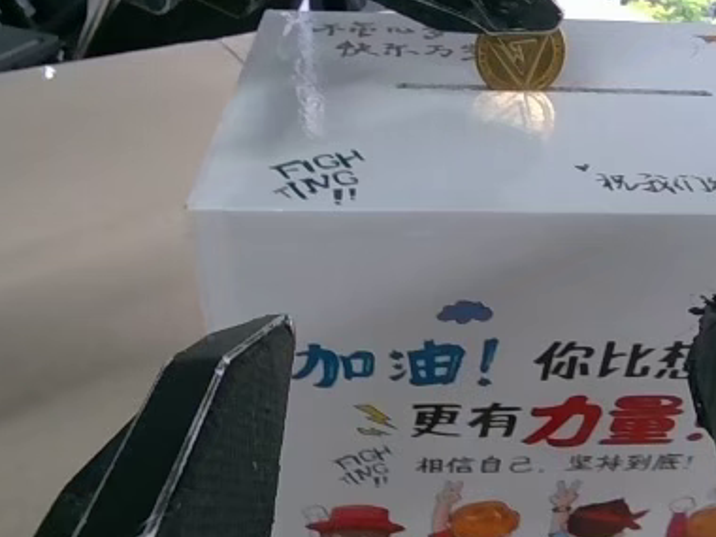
Prompt: the depth at the spot at pixel column 607, row 225?
Response: 5.9 inches

Prompt: What's the depth of the spot at pixel column 585, row 276 in this frame?
Response: 6.1 inches

Prompt: Please report the distance between the lens and the spot at pixel column 251, row 227.
Response: 6.0 inches

